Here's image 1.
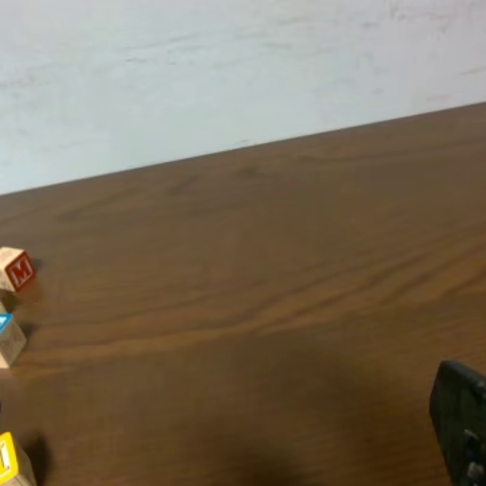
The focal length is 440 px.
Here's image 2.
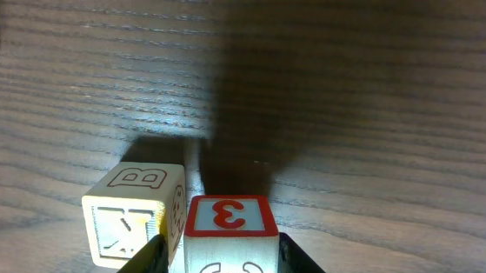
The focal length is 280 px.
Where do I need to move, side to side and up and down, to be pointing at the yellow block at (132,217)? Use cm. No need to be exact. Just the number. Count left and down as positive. +3, -1
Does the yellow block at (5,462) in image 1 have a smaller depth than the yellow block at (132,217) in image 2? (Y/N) N
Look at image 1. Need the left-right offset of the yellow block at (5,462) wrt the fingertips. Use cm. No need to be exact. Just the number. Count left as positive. +11
